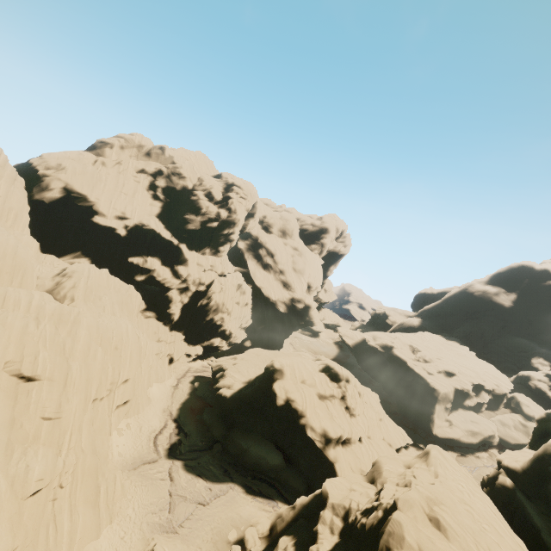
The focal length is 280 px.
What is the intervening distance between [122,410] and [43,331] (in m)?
13.4

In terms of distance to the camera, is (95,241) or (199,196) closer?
(95,241)

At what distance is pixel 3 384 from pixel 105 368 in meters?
10.1

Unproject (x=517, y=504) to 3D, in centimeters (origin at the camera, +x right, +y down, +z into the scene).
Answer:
(1992, 1878, 2264)

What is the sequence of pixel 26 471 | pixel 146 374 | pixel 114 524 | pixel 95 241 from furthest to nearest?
pixel 95 241
pixel 146 374
pixel 114 524
pixel 26 471

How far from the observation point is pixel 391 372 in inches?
2427

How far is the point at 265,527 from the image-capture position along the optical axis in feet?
71.7

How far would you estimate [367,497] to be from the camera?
19.8m

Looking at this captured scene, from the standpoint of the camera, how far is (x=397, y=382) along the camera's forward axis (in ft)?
196

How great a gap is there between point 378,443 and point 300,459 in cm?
1139

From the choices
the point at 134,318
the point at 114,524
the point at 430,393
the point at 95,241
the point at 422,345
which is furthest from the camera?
the point at 422,345

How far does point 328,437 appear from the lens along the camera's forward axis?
29.5m

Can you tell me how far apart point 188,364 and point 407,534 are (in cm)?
4340

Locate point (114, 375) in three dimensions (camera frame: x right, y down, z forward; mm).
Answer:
(-17138, 10706, 29406)

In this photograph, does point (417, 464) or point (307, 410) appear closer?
point (417, 464)

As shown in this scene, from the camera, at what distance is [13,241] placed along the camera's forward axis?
29.4 m

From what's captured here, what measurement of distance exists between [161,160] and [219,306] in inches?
1331

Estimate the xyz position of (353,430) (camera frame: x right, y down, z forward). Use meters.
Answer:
(8.96, 17.86, 31.67)

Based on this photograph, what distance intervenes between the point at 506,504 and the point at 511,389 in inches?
1973

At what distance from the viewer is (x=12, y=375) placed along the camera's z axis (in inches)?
781

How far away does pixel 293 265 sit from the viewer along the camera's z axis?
7812 cm

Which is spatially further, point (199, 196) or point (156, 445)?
point (199, 196)

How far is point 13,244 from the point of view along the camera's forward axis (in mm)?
29250
